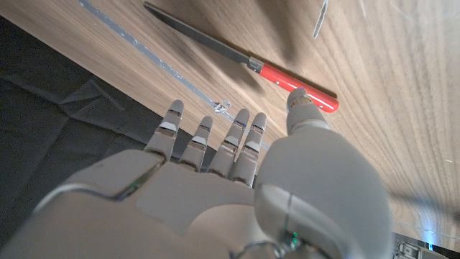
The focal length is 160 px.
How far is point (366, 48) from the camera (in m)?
0.113
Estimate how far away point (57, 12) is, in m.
0.218
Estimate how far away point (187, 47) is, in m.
0.183
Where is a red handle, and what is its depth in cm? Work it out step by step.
Pixel: (326, 103)
Opposite edges: (261, 70), (337, 108)
Apparent size = √((337 - 261)² + (108 - 70)²) = 85 px
True size ≈ 8.4 cm
Depth = focal length · true size / apparent size = 160 · 8.4 / 85 = 15.8 cm
